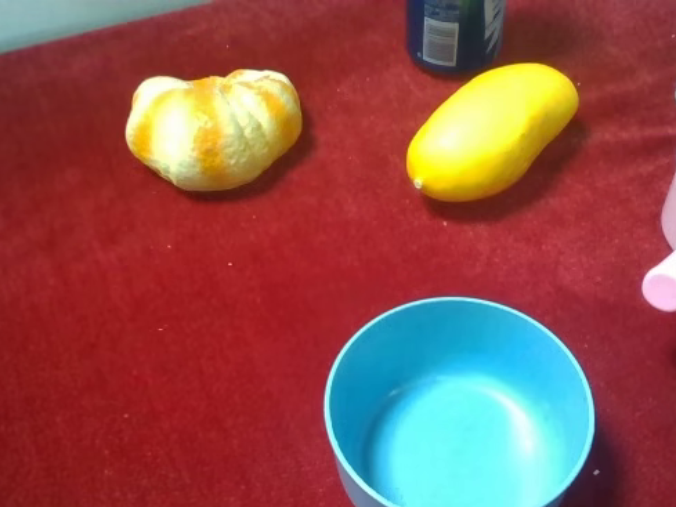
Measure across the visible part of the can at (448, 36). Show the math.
Physical size ~ 6.1 cm
Edges: (407, 36), (501, 36)
Size in pixels = 501 - 407 = 94 px
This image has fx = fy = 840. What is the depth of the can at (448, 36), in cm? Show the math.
Distance = focal length * physical size / size in pixels = 840 * 6.1 / 94 = 54.5 cm
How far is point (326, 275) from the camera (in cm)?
46.1
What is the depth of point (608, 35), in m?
0.581
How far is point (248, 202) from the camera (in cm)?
49.5
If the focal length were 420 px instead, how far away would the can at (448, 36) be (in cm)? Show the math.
Distance = focal length * physical size / size in pixels = 420 * 6.1 / 94 = 27.3 cm
